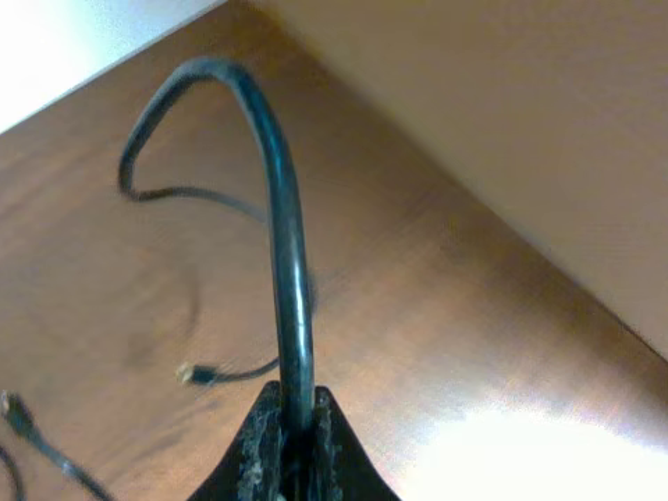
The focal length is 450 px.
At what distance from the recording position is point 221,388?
0.449 meters

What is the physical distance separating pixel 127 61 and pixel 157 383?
1.412 ft

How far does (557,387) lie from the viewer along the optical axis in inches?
19.37

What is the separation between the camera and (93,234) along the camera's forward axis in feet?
1.625

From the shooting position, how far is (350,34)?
0.553 meters

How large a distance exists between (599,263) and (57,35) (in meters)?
0.657

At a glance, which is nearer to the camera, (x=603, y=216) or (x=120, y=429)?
(x=120, y=429)

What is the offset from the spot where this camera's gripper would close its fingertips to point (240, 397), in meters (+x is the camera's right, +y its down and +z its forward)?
(-0.088, 0.113, 0.354)

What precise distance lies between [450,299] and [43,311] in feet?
1.447

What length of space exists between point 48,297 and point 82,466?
0.585ft

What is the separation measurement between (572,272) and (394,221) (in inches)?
8.28

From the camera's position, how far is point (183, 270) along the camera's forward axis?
49.2 centimetres

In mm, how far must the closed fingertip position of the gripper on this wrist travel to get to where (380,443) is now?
390

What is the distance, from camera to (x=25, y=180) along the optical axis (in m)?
0.510

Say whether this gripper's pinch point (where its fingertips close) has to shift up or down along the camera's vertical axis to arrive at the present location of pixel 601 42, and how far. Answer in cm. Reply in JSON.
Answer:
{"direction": "up", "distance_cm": 19.5}

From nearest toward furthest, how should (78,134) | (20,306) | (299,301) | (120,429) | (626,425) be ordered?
(299,301)
(120,429)
(20,306)
(626,425)
(78,134)

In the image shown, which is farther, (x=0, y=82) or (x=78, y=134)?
(x=78, y=134)

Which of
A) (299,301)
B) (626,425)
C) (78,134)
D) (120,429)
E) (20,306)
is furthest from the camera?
(78,134)

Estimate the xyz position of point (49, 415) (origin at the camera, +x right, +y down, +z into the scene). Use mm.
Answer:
(-278, 161, 420)

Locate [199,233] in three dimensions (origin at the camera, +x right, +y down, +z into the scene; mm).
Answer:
(-155, -20, 511)

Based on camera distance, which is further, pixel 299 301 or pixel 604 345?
pixel 604 345

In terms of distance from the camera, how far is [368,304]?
502 millimetres

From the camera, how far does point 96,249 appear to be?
0.489 m

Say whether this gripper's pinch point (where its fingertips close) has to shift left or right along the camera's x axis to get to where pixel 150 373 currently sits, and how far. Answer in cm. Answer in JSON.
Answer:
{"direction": "left", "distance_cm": 17.9}

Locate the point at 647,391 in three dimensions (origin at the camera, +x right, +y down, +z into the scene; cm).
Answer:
(33.3, 15.1, 50.2)

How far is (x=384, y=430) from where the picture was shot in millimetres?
454

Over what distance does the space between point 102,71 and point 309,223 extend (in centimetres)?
34.7
